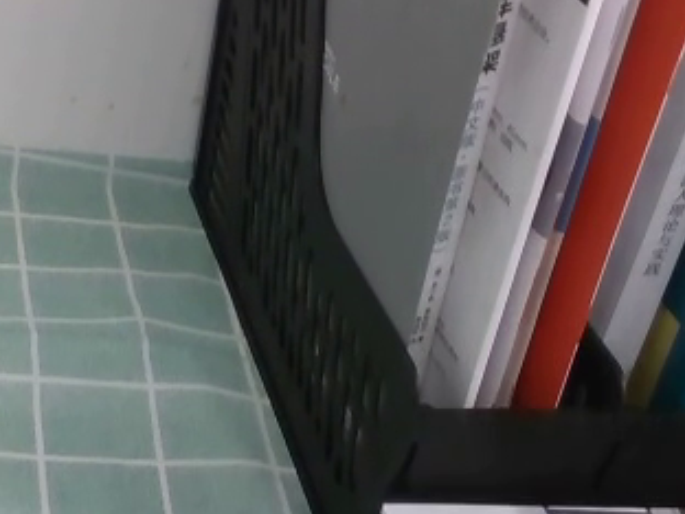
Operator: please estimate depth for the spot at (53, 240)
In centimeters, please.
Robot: ~61.9 centimeters
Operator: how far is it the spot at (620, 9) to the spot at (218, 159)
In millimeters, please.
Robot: ~286 millimeters
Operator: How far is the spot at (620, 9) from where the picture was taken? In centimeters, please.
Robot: ~39.1 centimeters
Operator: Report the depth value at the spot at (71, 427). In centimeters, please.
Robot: ~52.6 centimeters
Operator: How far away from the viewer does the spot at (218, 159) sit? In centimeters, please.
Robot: ~64.2 centimeters
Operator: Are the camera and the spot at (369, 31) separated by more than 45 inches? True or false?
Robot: False
